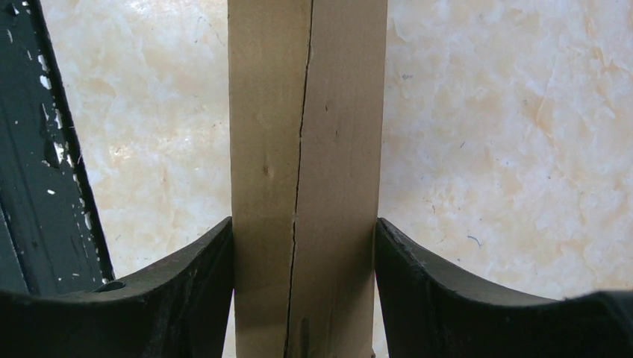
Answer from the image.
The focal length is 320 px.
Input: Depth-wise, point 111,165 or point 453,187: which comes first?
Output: point 111,165
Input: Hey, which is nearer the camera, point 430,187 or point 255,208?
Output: point 255,208
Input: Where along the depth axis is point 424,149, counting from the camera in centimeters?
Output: 32.7
